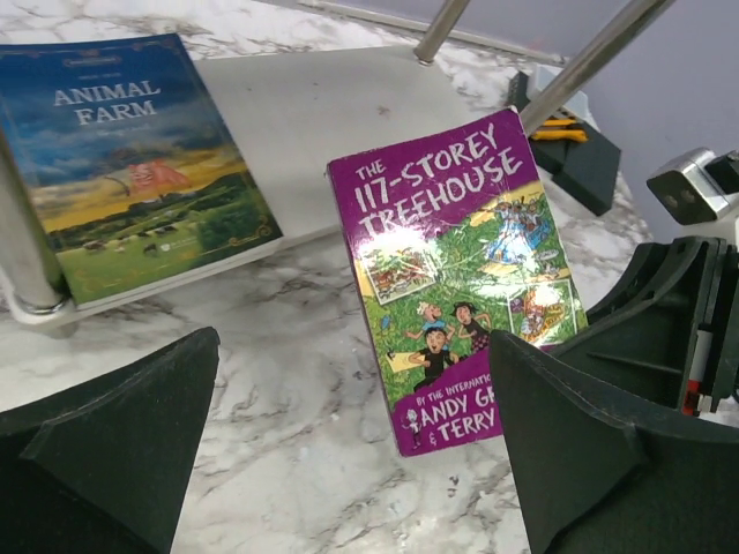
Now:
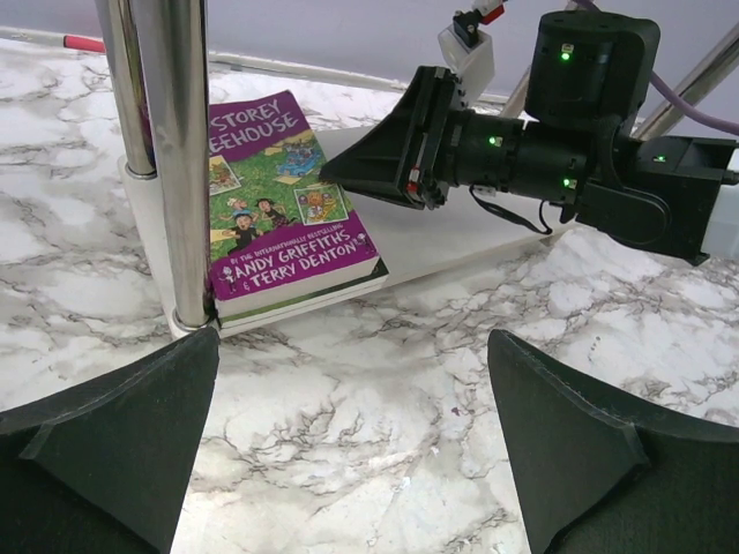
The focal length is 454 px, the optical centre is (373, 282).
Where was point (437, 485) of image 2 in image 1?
[335, 452]
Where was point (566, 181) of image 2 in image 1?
moved
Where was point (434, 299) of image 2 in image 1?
[340, 256]
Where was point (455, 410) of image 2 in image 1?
[357, 374]
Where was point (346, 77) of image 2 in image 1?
out of view
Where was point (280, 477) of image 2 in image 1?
hidden
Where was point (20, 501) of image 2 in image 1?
on the gripper
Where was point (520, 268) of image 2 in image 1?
hidden
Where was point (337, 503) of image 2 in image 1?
[230, 482]
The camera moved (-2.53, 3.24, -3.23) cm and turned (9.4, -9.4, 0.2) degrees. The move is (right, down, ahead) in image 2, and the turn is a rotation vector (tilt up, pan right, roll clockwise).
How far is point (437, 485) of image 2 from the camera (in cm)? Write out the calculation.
Same point in image 1: (335, 452)
Lens distortion: small
With the camera's turn undone = (335, 452) rotated by (-9.4, 9.4, -0.2) degrees = (411, 543)
Shift in y = 543 - 485 = 58 px
Pixels from centre = 543 - 282 = 261 px
Depth = (focal length * move down - pixels from centre * move ahead) / shift = (454 * 3.24 - 261 * (-3.23)) / 58 = (1470.96 - (-843.03)) / 58 = 2313.99 / 58 = 39.9 cm
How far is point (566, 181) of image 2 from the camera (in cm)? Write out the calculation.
Same point in image 1: it moved, so can't triangulate
Depth ~ 31.4 cm
